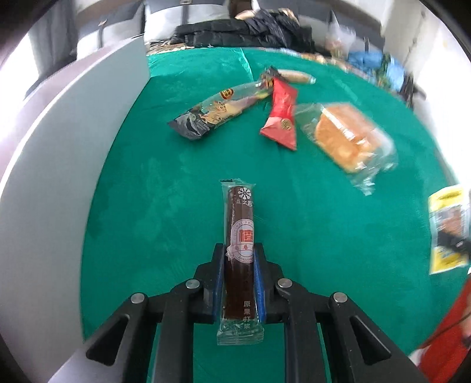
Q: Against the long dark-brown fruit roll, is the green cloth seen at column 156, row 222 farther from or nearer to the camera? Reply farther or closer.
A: farther
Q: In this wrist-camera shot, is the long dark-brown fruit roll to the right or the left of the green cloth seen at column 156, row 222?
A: right
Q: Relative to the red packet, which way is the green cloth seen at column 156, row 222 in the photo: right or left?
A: left
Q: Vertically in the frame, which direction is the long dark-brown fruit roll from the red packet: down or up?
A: down
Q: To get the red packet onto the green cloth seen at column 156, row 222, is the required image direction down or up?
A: down
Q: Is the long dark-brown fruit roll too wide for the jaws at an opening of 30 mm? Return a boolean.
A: false
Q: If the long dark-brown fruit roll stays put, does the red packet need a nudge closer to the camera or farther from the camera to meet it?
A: closer
